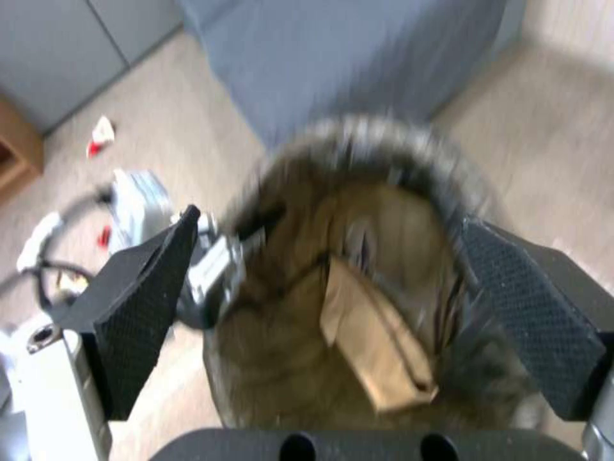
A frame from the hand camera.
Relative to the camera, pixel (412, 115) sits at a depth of 73.4 centimeters.
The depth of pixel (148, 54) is 172.6 centimeters.
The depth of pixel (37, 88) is 155.3 centimeters.
